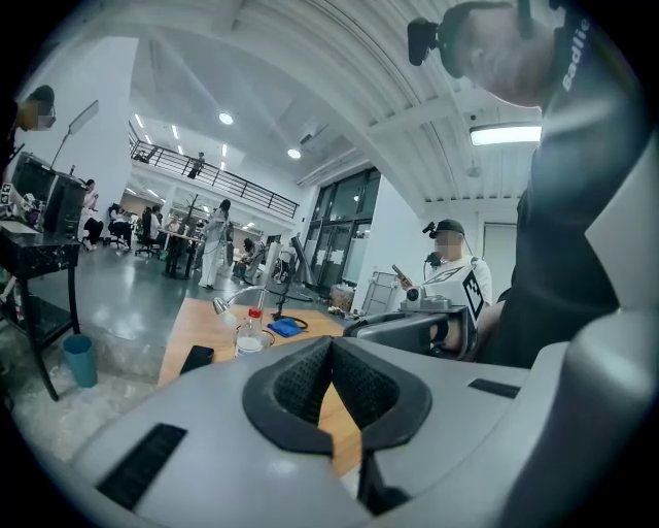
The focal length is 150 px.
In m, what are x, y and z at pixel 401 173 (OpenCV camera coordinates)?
(1.019, -1.273, 1.945)

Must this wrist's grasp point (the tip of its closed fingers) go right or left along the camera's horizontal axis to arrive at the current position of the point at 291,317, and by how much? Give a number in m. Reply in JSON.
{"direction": "left", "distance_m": 0.261}

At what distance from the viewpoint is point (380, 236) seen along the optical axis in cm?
335.0

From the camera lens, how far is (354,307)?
3.42 metres

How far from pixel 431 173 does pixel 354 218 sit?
254.1 centimetres

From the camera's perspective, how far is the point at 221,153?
152.62 inches

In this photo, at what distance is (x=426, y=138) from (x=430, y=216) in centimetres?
155.6

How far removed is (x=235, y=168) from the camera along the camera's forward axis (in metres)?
4.30

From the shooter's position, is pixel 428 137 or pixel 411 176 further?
pixel 411 176

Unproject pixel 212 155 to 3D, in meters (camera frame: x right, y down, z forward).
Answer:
(-3.811, -3.486, 3.740)

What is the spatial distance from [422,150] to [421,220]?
4.761 ft

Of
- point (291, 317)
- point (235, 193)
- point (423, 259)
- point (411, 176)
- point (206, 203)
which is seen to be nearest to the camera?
point (291, 317)

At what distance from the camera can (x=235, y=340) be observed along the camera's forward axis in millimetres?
523

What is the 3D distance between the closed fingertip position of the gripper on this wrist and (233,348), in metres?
0.58

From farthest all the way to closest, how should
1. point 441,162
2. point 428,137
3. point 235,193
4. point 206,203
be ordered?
1. point 235,193
2. point 206,203
3. point 441,162
4. point 428,137

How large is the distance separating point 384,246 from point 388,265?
423 mm

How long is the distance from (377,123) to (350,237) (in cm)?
309.2

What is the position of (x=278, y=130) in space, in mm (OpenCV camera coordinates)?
(-1414, -3630, 3406)

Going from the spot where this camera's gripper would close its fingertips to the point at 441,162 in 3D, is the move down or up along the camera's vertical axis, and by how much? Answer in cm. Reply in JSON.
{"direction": "up", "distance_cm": 140.2}

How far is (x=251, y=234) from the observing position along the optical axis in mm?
5086

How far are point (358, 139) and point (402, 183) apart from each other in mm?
945

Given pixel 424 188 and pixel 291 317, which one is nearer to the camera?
pixel 291 317

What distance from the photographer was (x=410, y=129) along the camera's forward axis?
1.32 metres

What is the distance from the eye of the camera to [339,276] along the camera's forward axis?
14.206 ft

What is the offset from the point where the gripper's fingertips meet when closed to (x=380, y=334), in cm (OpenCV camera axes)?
(3.7, 1.1, 1.8)

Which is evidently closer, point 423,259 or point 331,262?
point 423,259

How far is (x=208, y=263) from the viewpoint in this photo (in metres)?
2.13
